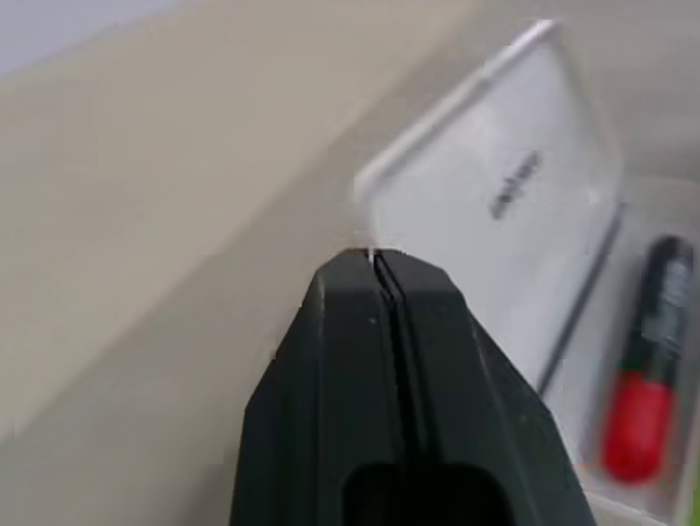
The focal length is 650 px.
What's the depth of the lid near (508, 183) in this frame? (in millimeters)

The camera is 226 millimeters from the lid near (508, 183).

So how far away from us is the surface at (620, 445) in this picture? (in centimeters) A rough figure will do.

Somewhere near 19 centimeters.

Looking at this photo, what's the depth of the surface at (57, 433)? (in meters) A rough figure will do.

0.22 meters, roughly.

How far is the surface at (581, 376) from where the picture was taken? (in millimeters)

Somewhere near 219 millimeters.

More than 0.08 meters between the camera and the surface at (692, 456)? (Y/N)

Y.

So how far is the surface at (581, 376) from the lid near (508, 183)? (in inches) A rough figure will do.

About 3 inches apart.

